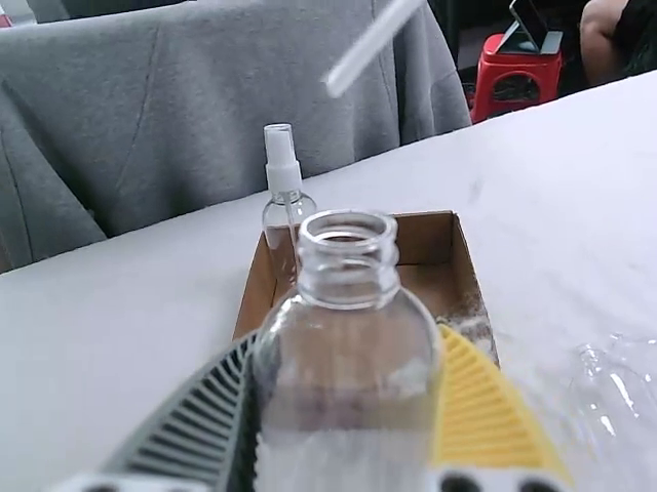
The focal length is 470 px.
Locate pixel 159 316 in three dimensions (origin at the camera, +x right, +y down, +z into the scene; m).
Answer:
(-0.130, 0.060, 0.383)

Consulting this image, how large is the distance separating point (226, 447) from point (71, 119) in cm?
44.1

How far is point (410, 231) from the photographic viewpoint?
1.268 feet

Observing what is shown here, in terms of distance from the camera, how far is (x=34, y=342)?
376 millimetres

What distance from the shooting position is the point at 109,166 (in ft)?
1.62

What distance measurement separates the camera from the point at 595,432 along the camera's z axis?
10.55 inches

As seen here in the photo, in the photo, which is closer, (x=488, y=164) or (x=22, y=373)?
(x=22, y=373)

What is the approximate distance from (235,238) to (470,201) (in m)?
0.23

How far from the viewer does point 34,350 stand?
370mm

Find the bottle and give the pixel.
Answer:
[345, 339]

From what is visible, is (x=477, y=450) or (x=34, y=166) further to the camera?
(x=34, y=166)

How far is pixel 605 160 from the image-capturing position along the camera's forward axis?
478 millimetres

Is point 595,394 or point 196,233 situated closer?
point 595,394

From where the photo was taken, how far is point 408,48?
533mm

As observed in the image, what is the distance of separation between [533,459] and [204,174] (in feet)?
1.53

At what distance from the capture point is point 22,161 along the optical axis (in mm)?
467

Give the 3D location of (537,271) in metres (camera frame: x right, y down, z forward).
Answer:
(0.176, 0.023, 0.376)

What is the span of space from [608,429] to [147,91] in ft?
1.49
